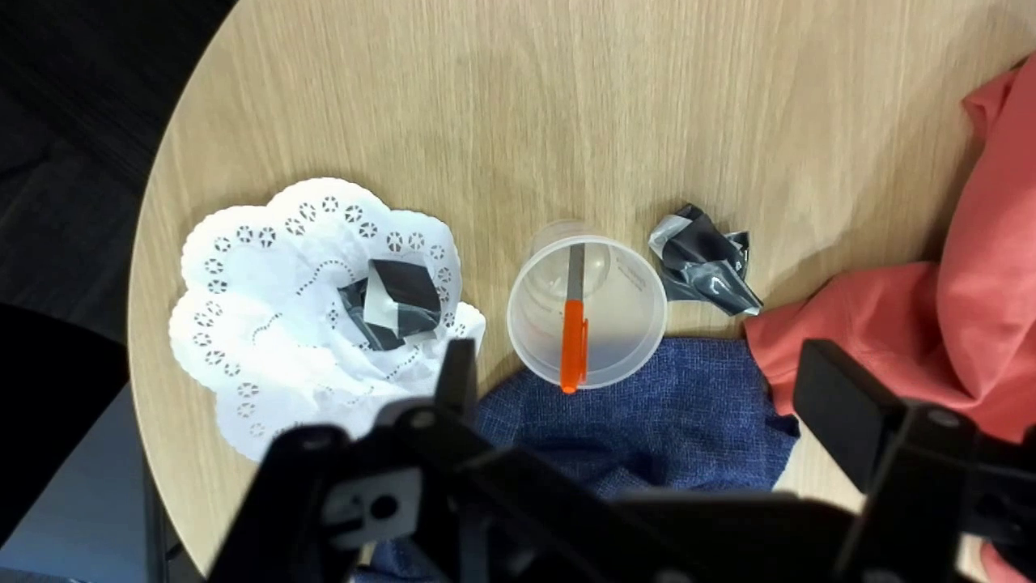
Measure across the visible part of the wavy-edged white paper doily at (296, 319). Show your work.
True size ≈ 22.8 cm
Edges: (180, 366), (458, 256)
Size in pixels = √((458 − 180)² + (366 − 256)²) = 299 px
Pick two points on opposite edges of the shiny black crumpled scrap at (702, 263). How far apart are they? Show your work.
True size ≈ 7.2 cm
Edges: (691, 204), (711, 303)
Size in pixels = √((711 − 691)² + (303 − 204)²) = 101 px
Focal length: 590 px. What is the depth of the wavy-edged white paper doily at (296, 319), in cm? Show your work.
Distance = focal length × true size / size in pixels = 590 × 22.8 / 299 = 45.0 cm
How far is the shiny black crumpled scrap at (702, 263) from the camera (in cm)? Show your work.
Distance = focal length × true size / size in pixels = 590 × 7.2 / 101 = 42.1 cm
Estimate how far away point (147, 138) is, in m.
1.109
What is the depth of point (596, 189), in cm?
42.4
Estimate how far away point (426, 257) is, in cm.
43.4
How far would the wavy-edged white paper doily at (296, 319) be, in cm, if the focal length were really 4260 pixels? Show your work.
Distance = focal length × true size / size in pixels = 4260 × 22.8 / 299 = 324.8 cm
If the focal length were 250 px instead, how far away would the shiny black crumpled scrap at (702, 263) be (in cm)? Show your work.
Distance = focal length × true size / size in pixels = 250 × 7.2 / 101 = 17.8 cm
